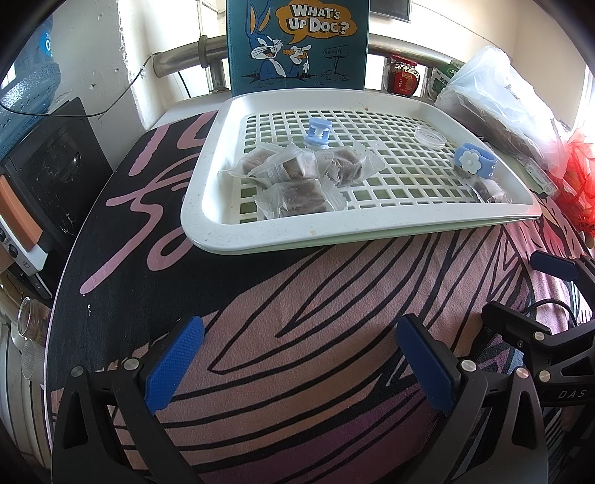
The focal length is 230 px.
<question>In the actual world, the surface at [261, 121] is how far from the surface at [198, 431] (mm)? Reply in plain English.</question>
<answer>About 288 mm.</answer>
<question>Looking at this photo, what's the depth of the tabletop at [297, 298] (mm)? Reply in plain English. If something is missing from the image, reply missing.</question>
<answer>The camera is 123 mm from the tabletop at [297, 298].</answer>
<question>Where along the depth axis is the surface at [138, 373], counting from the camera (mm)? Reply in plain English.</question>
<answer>It's about 57 mm away.</answer>
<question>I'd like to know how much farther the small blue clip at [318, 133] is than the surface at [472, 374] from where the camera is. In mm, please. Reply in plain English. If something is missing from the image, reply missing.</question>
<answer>About 124 mm further away.</answer>
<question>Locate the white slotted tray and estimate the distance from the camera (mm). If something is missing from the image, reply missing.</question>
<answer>[260, 238], 100 mm</answer>
